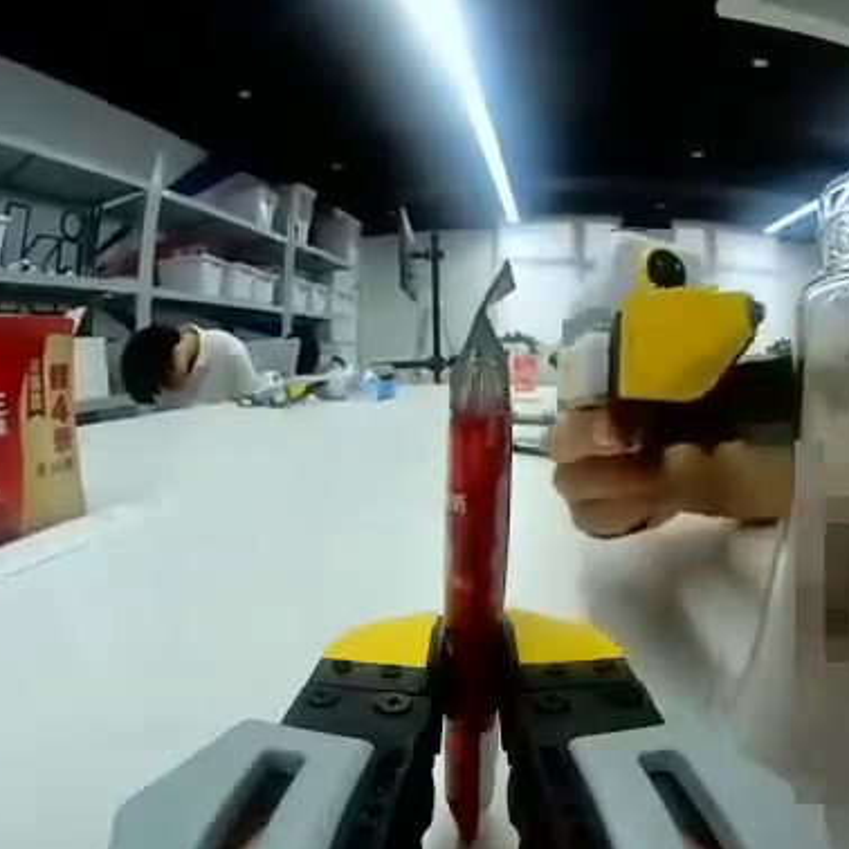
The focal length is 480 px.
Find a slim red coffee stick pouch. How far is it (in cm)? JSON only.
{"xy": [481, 412], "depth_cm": 8.8}
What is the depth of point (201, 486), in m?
0.41
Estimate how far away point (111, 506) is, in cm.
31.7
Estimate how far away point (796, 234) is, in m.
4.60
